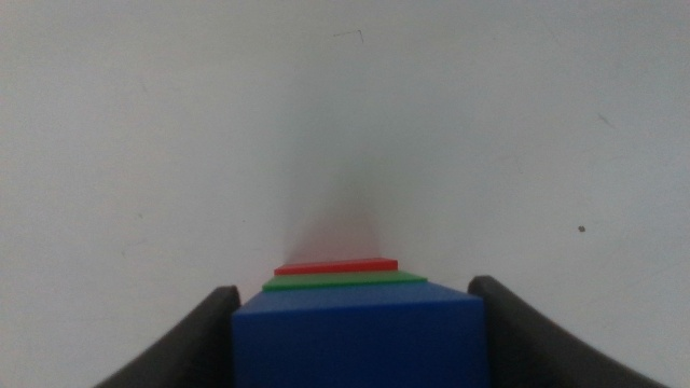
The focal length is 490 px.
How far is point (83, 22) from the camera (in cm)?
26.0
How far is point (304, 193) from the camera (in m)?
0.25
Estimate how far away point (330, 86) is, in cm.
26.0
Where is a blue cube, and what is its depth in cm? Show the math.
Location: (380, 335)
Edge pixels: (233, 335), (484, 335)
Span in the image = 484 - 233 = 251 px
True span ≈ 5.4 cm
Depth = focal length * true span / span in the image = 490 * 5.4 / 251 = 10.5 cm
